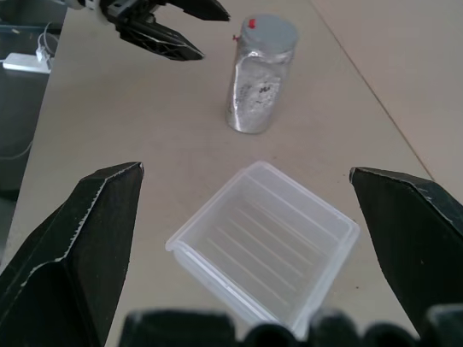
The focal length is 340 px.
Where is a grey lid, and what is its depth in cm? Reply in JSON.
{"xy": [265, 31], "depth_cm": 29.5}
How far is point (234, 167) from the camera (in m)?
0.33
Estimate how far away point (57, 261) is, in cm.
5.7
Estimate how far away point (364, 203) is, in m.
0.10
